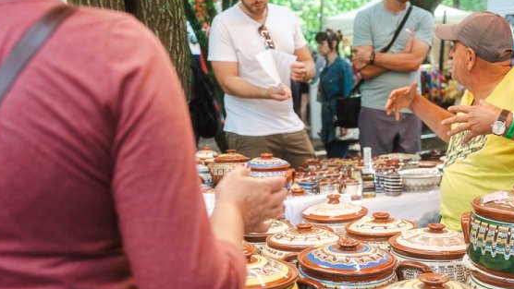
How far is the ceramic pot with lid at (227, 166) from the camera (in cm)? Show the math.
Edge pixels: (213, 182), (248, 158)
True size: about 22.8 cm
Apparent size = sqrt((248 - 213)^2 + (182 - 158)^2) = 42 px
Focal length: about 650 px
Distance from the camera = focal length * true size / apparent size = 650 * 22.8 / 42 = 352.9 cm
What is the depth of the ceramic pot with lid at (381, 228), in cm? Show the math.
Edge pixels: (345, 235), (415, 225)
True size: about 24.6 cm
Apparent size = sqrt((415 - 345)^2 + (235 - 225)^2) = 71 px
Distance from the camera = focal length * true size / apparent size = 650 * 24.6 / 71 = 225.2 cm
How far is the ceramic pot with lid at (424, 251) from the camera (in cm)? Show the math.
Edge pixels: (389, 248), (466, 248)
True size: about 23.5 cm
Apparent size = 466 - 389 = 77 px
Distance from the camera = focal length * true size / apparent size = 650 * 23.5 / 77 = 198.4 cm
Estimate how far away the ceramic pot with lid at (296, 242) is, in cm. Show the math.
Edge pixels: (267, 255), (327, 226)
True size: about 22.9 cm
Apparent size = sqrt((327 - 267)^2 + (255 - 226)^2) = 67 px
Distance from the camera = focal length * true size / apparent size = 650 * 22.9 / 67 = 222.2 cm
